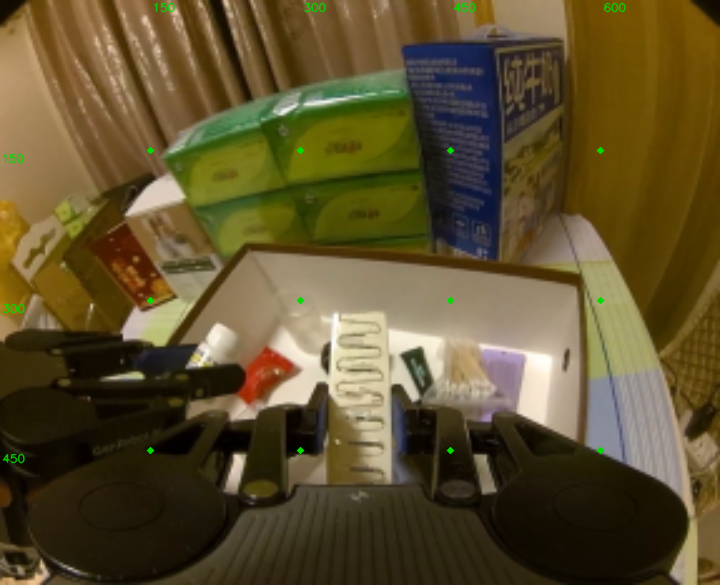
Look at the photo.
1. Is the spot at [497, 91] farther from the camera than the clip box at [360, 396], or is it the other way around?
the spot at [497, 91]
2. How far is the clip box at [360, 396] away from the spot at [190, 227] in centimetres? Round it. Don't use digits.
thirty-four centimetres
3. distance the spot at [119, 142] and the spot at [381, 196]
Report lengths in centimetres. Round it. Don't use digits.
one hundred fifty-nine centimetres
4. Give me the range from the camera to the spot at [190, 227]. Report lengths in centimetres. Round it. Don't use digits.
thirty-seven centimetres
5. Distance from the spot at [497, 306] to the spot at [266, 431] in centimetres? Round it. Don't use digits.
twenty-five centimetres
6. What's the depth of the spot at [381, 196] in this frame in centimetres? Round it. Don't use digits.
thirty-one centimetres
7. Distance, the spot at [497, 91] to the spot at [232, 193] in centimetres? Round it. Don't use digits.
twenty-seven centimetres
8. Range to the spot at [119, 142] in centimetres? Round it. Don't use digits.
one hundred fifteen centimetres
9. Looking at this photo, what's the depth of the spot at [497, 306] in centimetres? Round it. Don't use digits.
twenty-eight centimetres
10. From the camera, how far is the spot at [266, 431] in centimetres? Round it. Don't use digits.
eight centimetres
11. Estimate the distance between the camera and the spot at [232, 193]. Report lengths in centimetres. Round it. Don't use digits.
thirty-two centimetres
